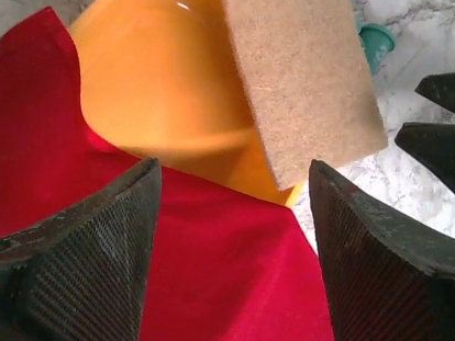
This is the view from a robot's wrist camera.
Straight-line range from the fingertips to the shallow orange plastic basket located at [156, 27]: 183 millimetres.
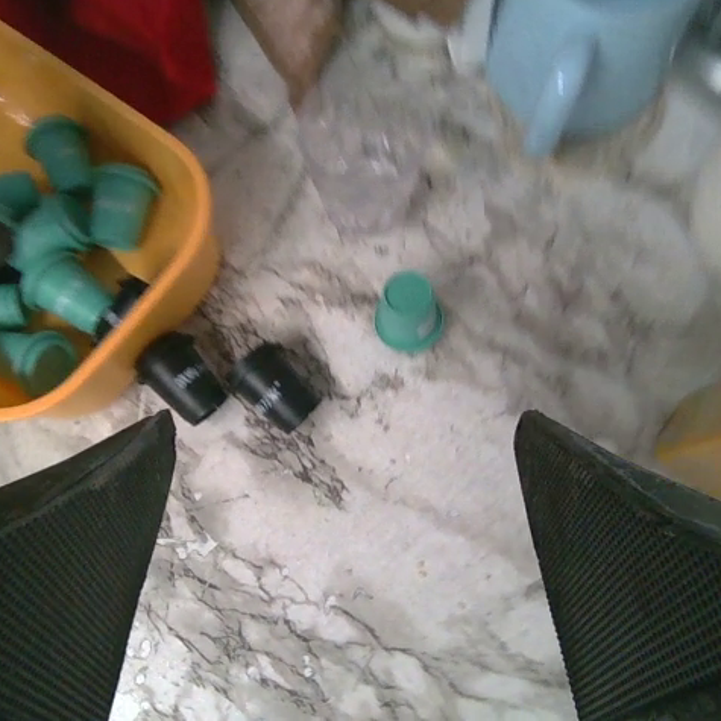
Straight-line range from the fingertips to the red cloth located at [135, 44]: 340 millimetres.
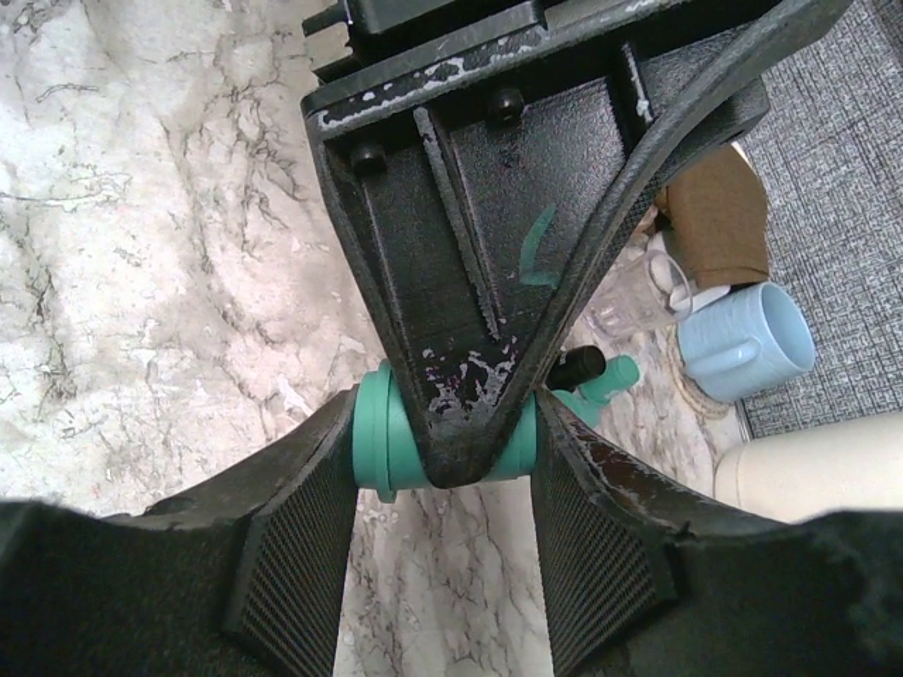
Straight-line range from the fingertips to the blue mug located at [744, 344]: 415 millimetres.
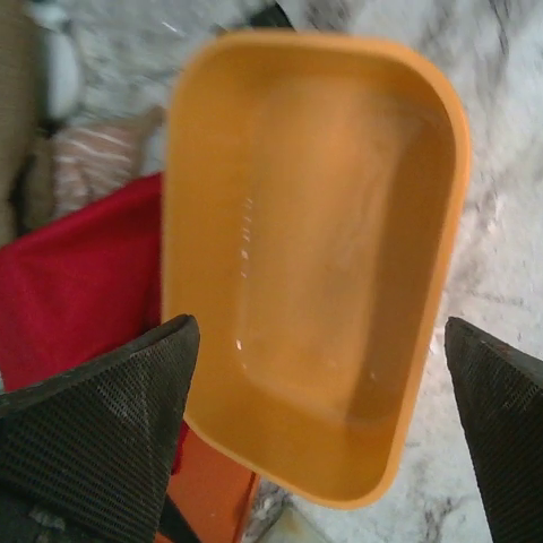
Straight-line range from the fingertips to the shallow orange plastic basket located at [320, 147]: 149 millimetres.
